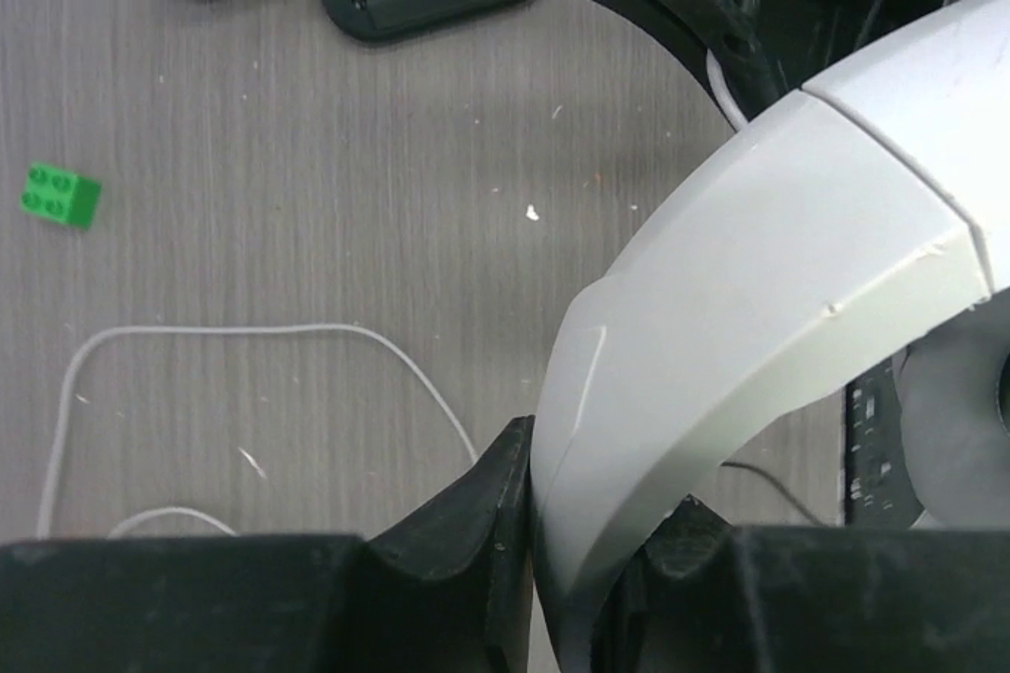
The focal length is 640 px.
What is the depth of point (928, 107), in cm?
7.1
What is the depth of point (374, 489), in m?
0.407
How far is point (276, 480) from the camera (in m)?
0.411
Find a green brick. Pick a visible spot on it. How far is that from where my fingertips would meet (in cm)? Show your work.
Where the fingertips would meet: pixel (569, 434), depth ≈ 14.9 cm
Green brick: pixel (61, 192), depth ≈ 39.7 cm
Forward = object depth - fingertip depth = 39.7 - 14.9 = 24.8 cm
Right of the fingertips ≈ -32.5 cm
Down from the fingertips ≈ -12.2 cm
Total distance = √(forward² + right² + down²) = √(24.8² + (-32.5)² + (-12.2)²) = 42.7 cm
